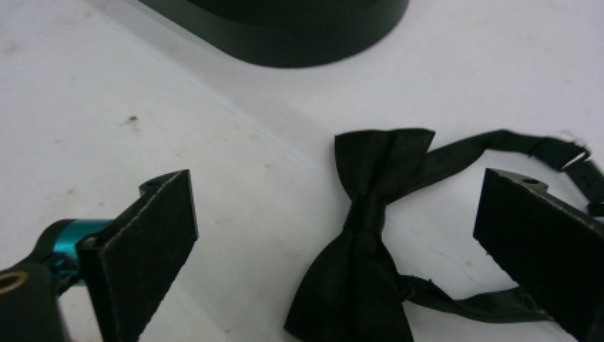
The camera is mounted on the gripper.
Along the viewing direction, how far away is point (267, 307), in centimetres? It's about 13.0cm away.
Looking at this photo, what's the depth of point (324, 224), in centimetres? It's roughly 14.3cm from the lens.
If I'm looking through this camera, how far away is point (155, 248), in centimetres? I'd say 7.1cm.
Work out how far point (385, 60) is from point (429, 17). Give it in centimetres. Looks like 4.7cm.
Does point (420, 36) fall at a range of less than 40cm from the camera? yes
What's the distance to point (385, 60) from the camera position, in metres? 0.184m from the camera.
